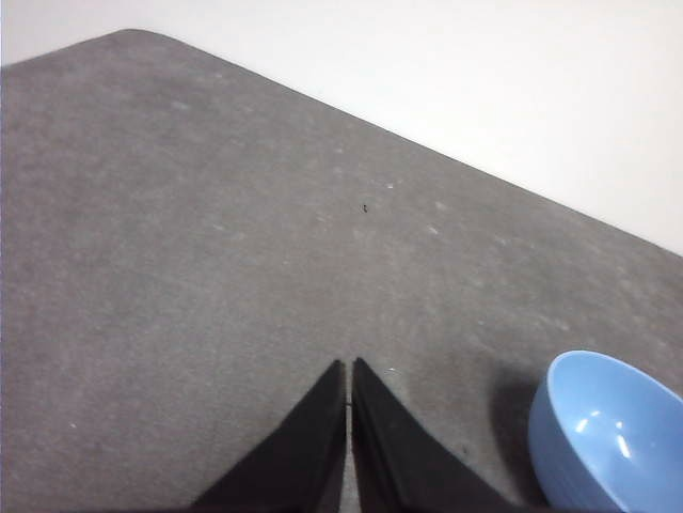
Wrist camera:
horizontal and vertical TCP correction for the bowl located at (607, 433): 17 cm to the right and 15 cm down
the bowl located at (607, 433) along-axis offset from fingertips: 15 cm
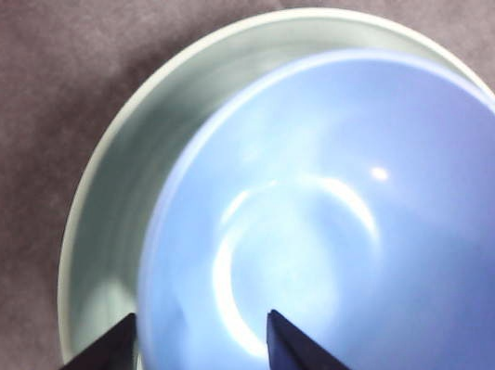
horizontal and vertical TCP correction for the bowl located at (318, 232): 4 cm to the right and 1 cm up
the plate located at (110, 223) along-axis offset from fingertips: 3 cm
